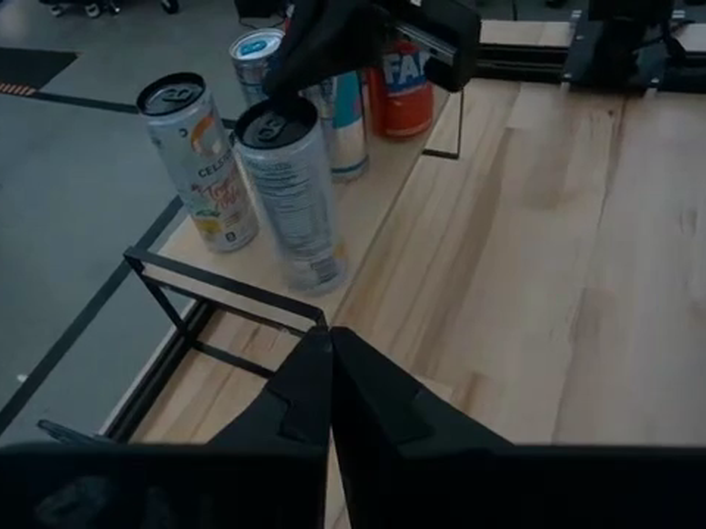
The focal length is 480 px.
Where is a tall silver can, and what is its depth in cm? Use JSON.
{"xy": [253, 49], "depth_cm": 41.5}
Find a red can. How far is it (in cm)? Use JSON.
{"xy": [400, 88], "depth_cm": 45.0}
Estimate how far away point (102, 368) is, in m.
1.589
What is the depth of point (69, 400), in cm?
153.9
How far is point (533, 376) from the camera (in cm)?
46.8
